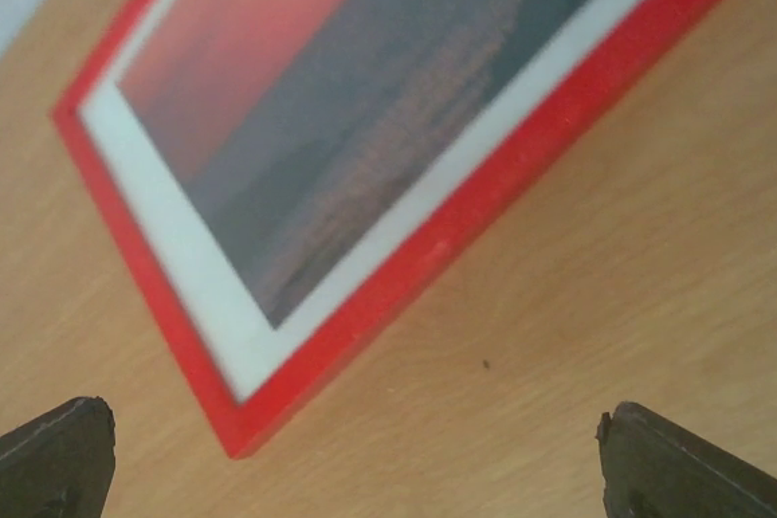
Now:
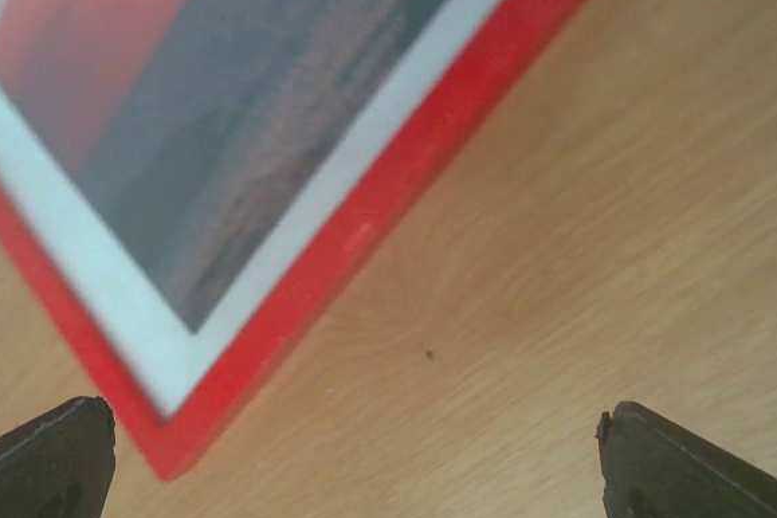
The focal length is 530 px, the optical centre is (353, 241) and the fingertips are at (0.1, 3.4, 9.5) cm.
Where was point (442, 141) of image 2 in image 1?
[515, 178]
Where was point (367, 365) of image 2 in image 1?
[428, 369]
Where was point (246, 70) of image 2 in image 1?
[348, 109]
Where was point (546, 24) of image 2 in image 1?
[613, 89]
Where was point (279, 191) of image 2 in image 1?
[367, 210]
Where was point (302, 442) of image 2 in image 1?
[361, 435]
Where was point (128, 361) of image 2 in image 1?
[212, 349]
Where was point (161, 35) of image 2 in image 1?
[278, 75]
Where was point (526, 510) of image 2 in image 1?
[565, 514]
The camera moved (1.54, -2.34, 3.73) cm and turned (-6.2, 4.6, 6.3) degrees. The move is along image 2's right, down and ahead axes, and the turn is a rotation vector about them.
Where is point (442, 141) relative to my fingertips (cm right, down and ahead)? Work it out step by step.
In image 1: (515, 178)
Lens distortion: small
With the camera's turn undone = (515, 178) rotated by (6.2, -4.6, -6.3) degrees = (461, 106)
Parallax in y = 106 - 141 = -35 px
Pixels from centre = 106 - 241 = -135 px
Depth = (focal length * move down - pixels from centre * move ahead) / parallax = (530 * (-2.34) - (-135) * 3.73) / (-35) = (-1240.2 - (-503.55)) / (-35) = -736.65 / (-35) = 21.0 cm
Right of the camera = (x - centre x) * depth / focal length = (442 - 353) * 21.0 / 530 = 3.5 cm
Down from the camera = (y - centre y) * depth / focal length = (141 - 241) * 21.0 / 530 = -4.0 cm
From the fingertips = (right, down, depth) - fingertips = (3.5, -4.0, 21.0) - (0.1, 3.4, 9.5) = (3.4, -7.4, 11.5) cm
Between the fingers? no
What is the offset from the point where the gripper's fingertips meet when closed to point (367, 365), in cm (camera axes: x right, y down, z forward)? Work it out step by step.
In image 1: (428, 369)
Lens distortion: small
With the camera's turn undone = (428, 369) rotated by (6.2, -4.6, -6.3) degrees = (394, 302)
Parallax in y = 302 - 365 = -63 px
Pixels from centre = 302 - 241 = 61 px
Depth = (focal length * move down - pixels from centre * move ahead) / parallax = (530 * (-2.34) - 61 * 3.73) / (-63) = (-1240.2 - 227.53) / (-63) = -1467.73 / (-63) = 23.3 cm
Right of the camera = (x - centre x) * depth / focal length = (367 - 353) * 23.3 / 530 = 0.6 cm
Down from the camera = (y - centre y) * depth / focal length = (365 - 241) * 23.3 / 530 = 5.5 cm
From the fingertips = (right, down, depth) - fingertips = (0.6, 5.5, 23.3) - (0.1, 3.4, 9.5) = (0.5, 2.1, 13.8) cm
Between the fingers? no
